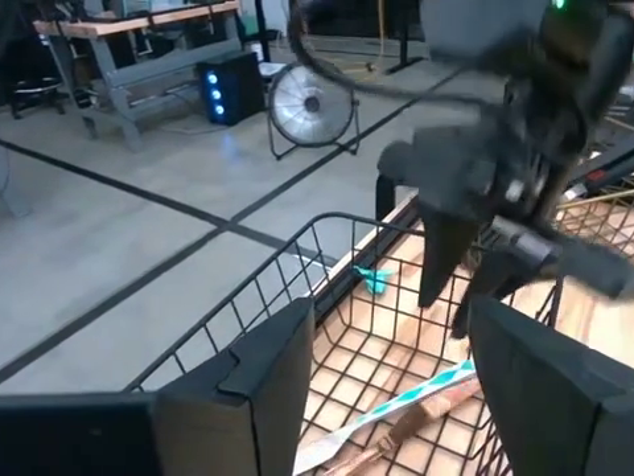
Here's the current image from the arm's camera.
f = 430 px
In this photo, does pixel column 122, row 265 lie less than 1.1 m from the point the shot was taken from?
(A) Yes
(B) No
(B)
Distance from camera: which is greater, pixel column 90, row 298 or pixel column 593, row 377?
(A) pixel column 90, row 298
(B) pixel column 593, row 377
(A)
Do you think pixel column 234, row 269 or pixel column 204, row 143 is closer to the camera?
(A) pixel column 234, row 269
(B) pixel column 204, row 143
(A)
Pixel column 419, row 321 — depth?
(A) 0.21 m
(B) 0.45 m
(B)
